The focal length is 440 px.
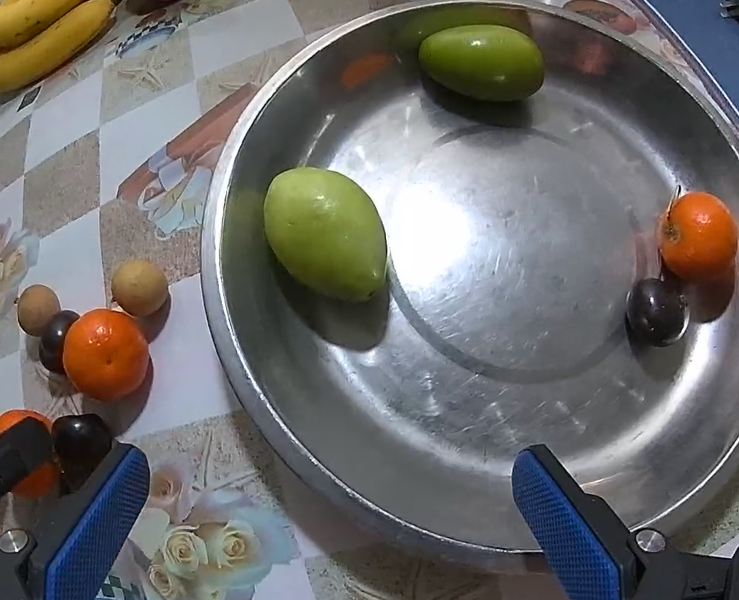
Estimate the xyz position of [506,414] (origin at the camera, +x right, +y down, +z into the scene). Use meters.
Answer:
(0.050, 0.040, 0.148)

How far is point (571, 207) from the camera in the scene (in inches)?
6.63

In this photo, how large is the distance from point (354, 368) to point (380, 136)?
102 mm

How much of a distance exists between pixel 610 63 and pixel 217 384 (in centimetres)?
23.0

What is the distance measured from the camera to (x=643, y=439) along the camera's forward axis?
13.5cm

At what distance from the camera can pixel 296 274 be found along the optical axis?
5.85 inches

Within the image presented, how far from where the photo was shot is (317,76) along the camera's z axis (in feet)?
0.558

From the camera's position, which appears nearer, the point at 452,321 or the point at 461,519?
the point at 461,519

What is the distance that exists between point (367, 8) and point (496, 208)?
5.81 inches

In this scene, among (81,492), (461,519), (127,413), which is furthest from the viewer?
(127,413)

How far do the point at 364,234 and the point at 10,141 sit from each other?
0.290m

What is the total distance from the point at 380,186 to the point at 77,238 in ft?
0.518

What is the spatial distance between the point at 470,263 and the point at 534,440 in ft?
0.231

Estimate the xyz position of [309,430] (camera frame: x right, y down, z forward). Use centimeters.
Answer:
(-1.8, 4.0, 12.8)

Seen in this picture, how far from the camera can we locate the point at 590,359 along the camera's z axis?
15.0 cm

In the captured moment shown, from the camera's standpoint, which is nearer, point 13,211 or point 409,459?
point 409,459

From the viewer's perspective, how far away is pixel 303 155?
0.576ft

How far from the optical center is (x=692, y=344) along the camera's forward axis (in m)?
0.143

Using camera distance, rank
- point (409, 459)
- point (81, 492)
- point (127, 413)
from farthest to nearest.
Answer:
point (127, 413), point (409, 459), point (81, 492)

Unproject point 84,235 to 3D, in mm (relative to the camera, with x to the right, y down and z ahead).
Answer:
(-147, -36, 191)

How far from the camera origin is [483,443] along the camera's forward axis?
14.6 cm

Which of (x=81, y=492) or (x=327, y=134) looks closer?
(x=81, y=492)

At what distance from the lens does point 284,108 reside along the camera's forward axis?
166mm
